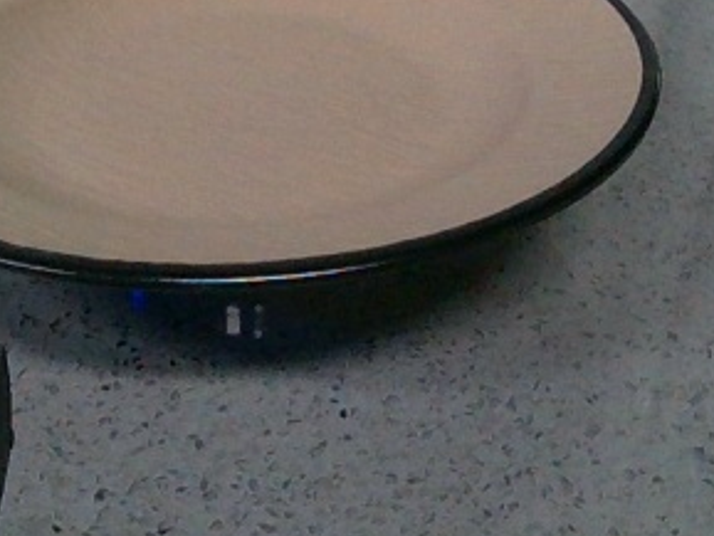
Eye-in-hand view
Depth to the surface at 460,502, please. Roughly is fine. About 20 cm.
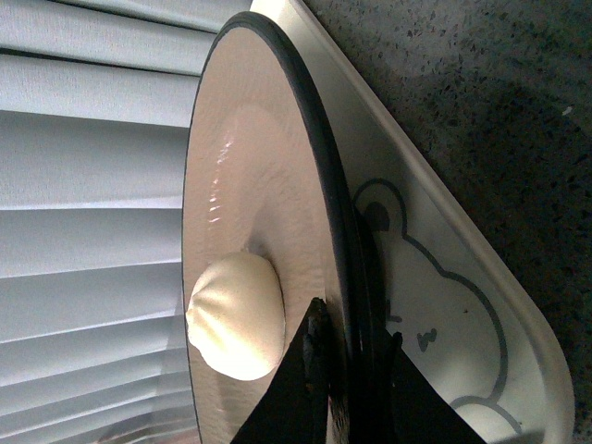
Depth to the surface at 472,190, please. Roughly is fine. About 11 cm.
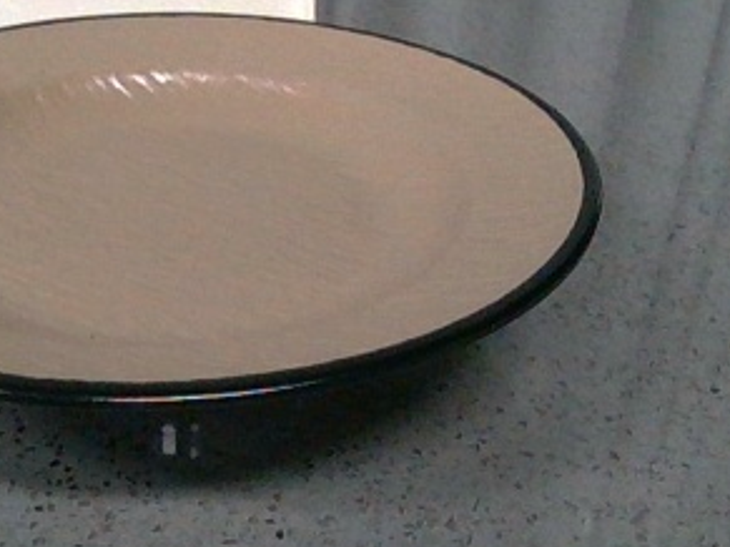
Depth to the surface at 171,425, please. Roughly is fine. About 24 cm.
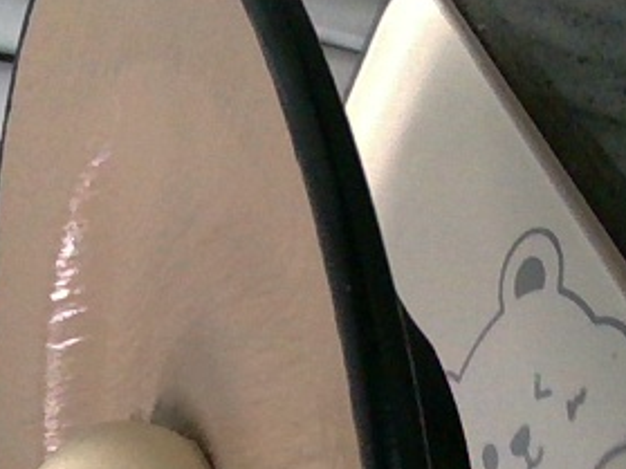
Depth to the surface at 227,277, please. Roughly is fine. About 15 cm.
